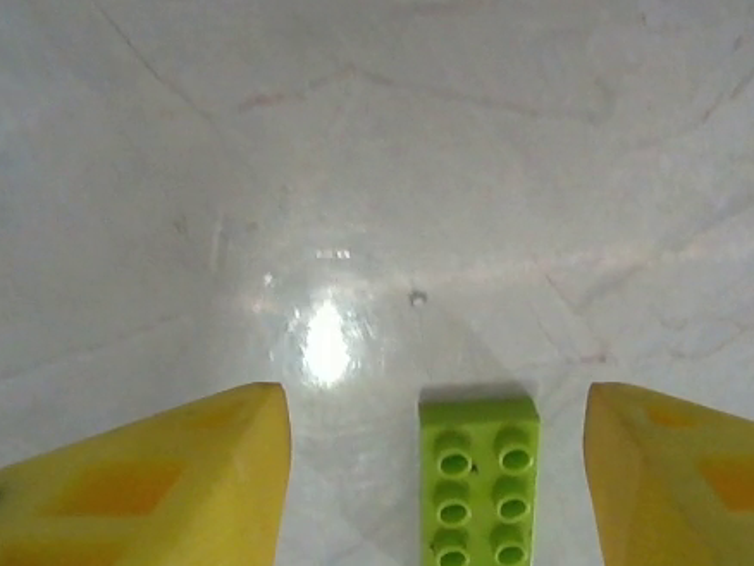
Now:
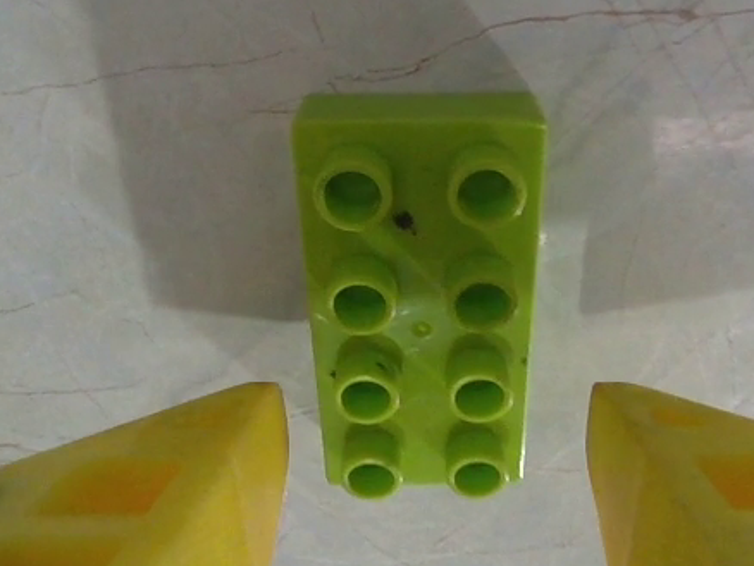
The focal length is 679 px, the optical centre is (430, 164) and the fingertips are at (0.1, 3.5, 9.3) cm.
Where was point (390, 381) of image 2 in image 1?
[466, 550]
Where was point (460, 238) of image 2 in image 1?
[500, 475]
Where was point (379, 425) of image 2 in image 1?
out of view
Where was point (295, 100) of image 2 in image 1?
[418, 410]
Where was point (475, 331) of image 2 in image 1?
[508, 521]
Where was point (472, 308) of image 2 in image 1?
[508, 510]
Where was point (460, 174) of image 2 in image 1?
[503, 450]
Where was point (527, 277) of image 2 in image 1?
[533, 492]
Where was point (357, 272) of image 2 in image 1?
[449, 494]
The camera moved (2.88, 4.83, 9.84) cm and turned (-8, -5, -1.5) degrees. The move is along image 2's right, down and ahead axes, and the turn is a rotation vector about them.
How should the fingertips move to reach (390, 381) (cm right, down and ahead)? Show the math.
Match in image 1: (466, 550)
Lens distortion: small
Without the rotation = (466, 550) rotated by (8, 5, 1.5) degrees = (513, 437)
Disparity in x = 513 − 390 = 123 px
Pixels from centre = 513 − 430 = 83 px
Depth = (focal length × move right − pixels from centre × move ahead) ÷ disparity = (679 × 2.88 − 83 × 9.84) ÷ 123 = (1955.52 − 816.72) ÷ 123 = 1138.8 ÷ 123 = 9.3 cm
Right of the camera = (x − centre x) × depth ÷ focal length = (390 − 430) × 9.3 ÷ 679 = -0.5 cm
Down from the camera = (y − centre y) × depth ÷ focal length = (381 − 164) × 9.3 ÷ 679 = 3.0 cm
Offset = (right, down, depth) − fingertips = (-0.5, 3.0, 9.3) − (0.1, 3.5, 9.3) = (-0.6, -0.5, 0.0) cm
Between the fingers? yes
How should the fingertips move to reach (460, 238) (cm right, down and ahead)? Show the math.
Match in image 1: (500, 475)
Lens distortion: small
Without the rotation = (500, 475) rotated by (8, 5, 1.5) degrees = (549, 372)
Disparity in y = 372 − 238 = 134 px
Pixels from centre = 372 − 164 = 208 px
Depth = (focal length × move down − pixels from centre × move ahead) ÷ disparity = (679 × 4.83 − 208 × 9.84) ÷ 134 = (3279.57 − 2046.72) ÷ 134 = 1232.85 ÷ 134 = 9.2 cm
Right of the camera = (x − centre x) × depth ÷ focal length = (460 − 430) × 9.2 ÷ 679 = 0.4 cm
Down from the camera = (y − centre y) × depth ÷ focal length = (238 − 164) × 9.2 ÷ 679 = 1.0 cm
Offset = (right, down, depth) − fingertips = (0.4, 1.0, 9.2) − (0.1, 3.5, 9.3) = (0.3, -2.5, -0.1) cm
Between the fingers? no
